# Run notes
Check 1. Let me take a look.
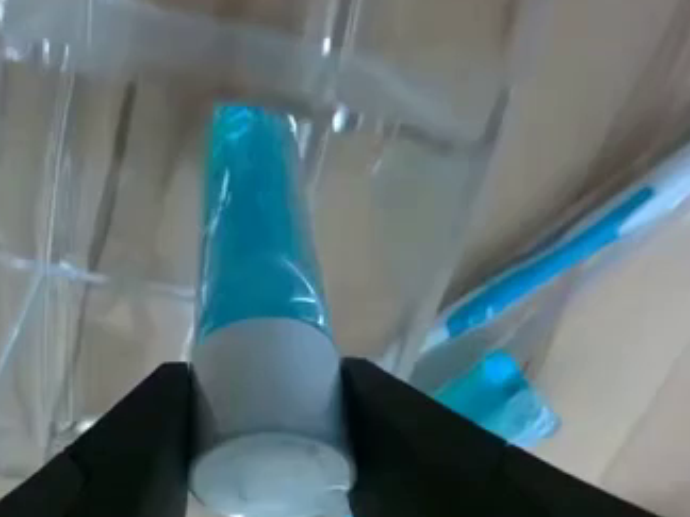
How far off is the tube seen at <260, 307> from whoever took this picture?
10.3 cm.

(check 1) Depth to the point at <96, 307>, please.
17.9 cm.

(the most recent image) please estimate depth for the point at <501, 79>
17.9 cm.

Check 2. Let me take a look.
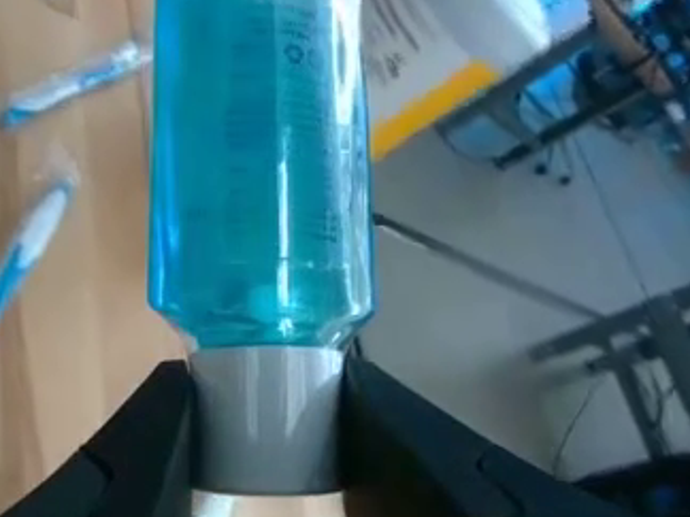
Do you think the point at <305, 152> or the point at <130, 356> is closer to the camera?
The point at <305, 152>.

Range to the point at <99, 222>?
37.0 cm.

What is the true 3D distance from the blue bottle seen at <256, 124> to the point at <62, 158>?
30.7 cm.

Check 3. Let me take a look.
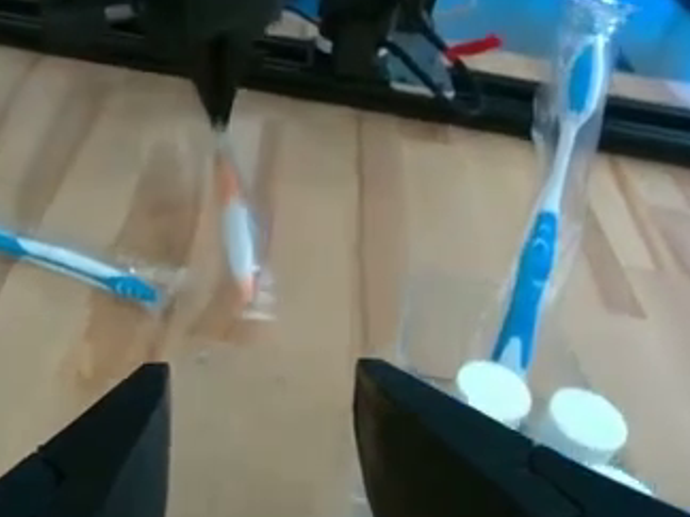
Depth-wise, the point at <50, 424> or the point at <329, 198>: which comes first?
The point at <50, 424>.

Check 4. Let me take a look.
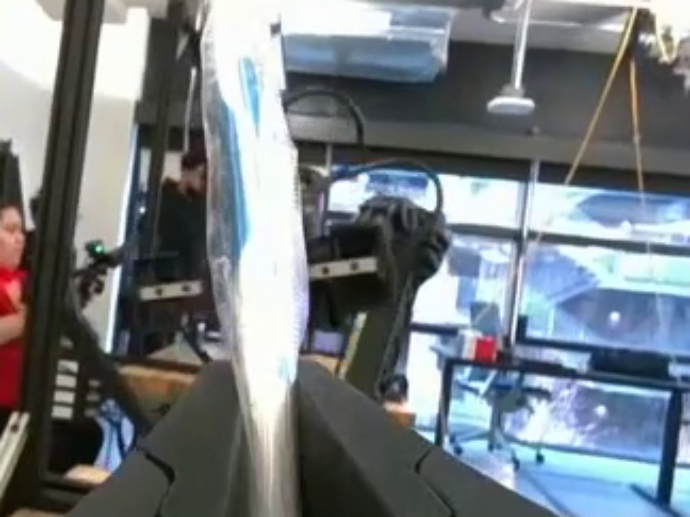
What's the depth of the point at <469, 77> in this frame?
469.4 cm.

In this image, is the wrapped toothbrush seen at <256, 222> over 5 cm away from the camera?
Yes.

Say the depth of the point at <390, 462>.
7.3 cm.

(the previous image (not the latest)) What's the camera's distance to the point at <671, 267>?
48.3 cm.

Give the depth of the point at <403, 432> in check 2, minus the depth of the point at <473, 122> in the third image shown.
-49.5 cm.

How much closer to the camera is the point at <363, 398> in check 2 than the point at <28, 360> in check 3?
20.2 cm.

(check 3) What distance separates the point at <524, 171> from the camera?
54.3 cm.

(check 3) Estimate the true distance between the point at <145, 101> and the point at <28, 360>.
26.7 cm.

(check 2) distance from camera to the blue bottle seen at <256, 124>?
10.1 cm.

